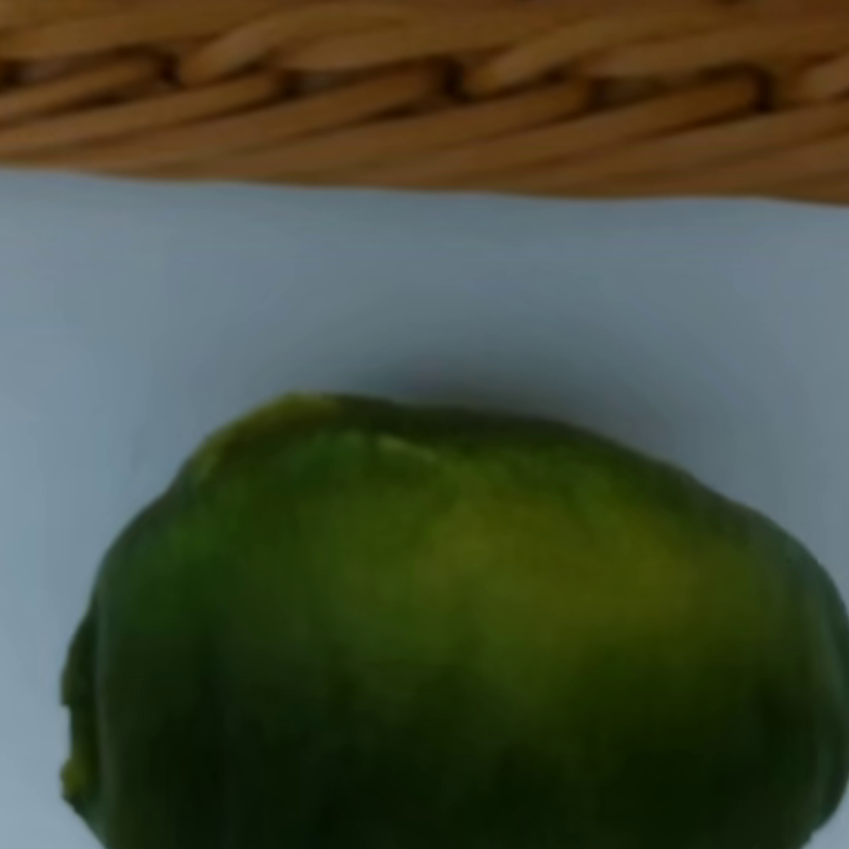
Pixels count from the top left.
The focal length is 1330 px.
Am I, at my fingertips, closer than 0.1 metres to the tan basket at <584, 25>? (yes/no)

yes

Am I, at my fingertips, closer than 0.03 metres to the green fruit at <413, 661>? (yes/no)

yes

